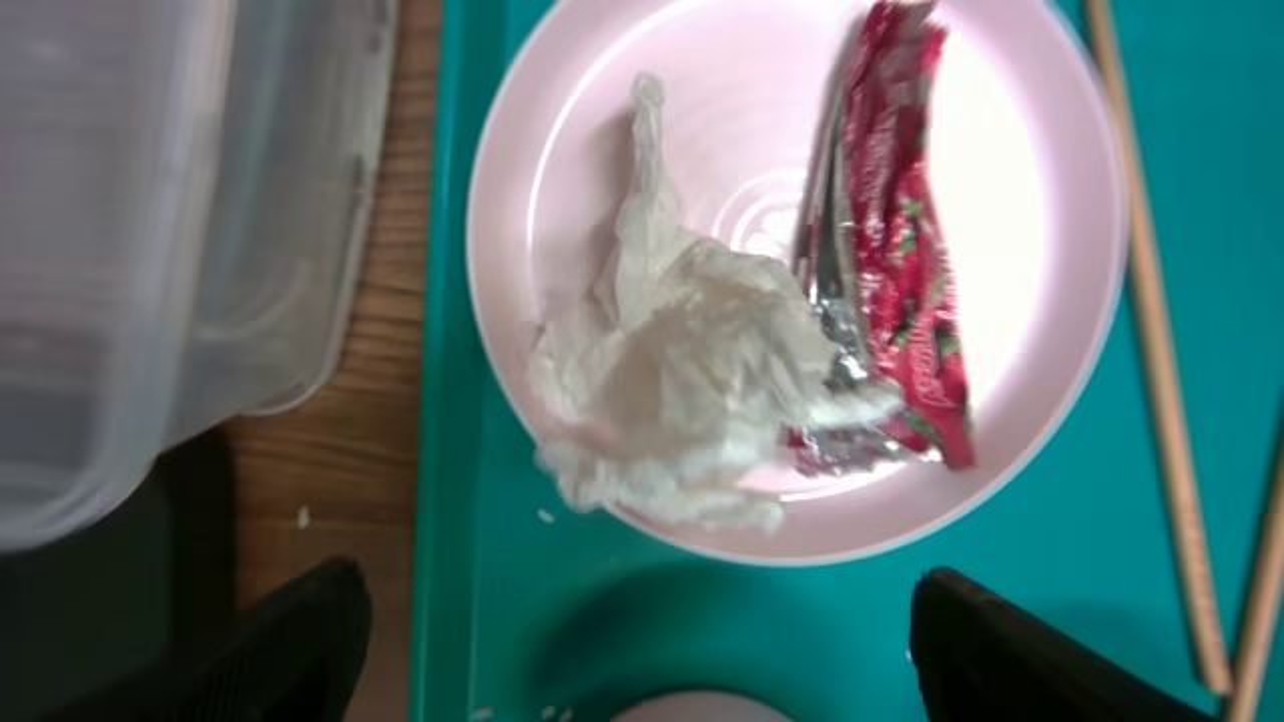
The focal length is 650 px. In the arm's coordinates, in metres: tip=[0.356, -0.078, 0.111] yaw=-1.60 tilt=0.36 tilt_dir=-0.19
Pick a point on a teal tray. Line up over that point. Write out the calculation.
Teal tray: pixel (576, 620)
Spot straight below the gripper: (619, 434)
Error right in the image ≈ -0.014 m
Error up in the image ≈ -0.063 m
Image right, in the arm's axes = (cos(yaw), sin(yaw)) = (cos(-1.60), sin(-1.60)) = (-0.029, -1.000)
Image up, in the arm's axes = (-sin(yaw), cos(yaw)) = (1.000, -0.029)
Move = error right × image right + error up × image up = -0.014 × (-0.029, -1.000) + (-0.063) × (1.000, -0.029) = (-0.063, 0.016) m
Target = tip + move = (0.356, -0.078) + (-0.063, 0.016) = (0.293, -0.062) m
Distance to move = √((-0.063)² + 0.016²) = 0.065 m
Already lined up (within 0.02 m)? 0.065 ≥ 0.02, so no
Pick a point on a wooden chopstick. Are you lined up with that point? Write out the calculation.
Wooden chopstick: pixel (1148, 279)
Spot straight below the gripper: (619, 434)
Error right in the image ≈ 0.167 m
Error up in the image ≈ 0.050 m
Image right, in the arm's axes = (cos(yaw), sin(yaw)) = (cos(-1.60), sin(-1.60)) = (-0.029, -1.000)
Image up, in the arm's axes = (-sin(yaw), cos(yaw)) = (1.000, -0.029)
Move = error right × image right + error up × image up = 0.167 × (-0.029, -1.000) + 0.050 × (1.000, -0.029) = (0.045, -0.168) m
Target = tip + move = (0.356, -0.078) + (0.045, -0.168) = (0.401, -0.246) m
Distance to move = √(0.045² + (-0.168)²) = 0.174 m
Lined up (within 0.02 m)? 0.174 ≥ 0.02, so no
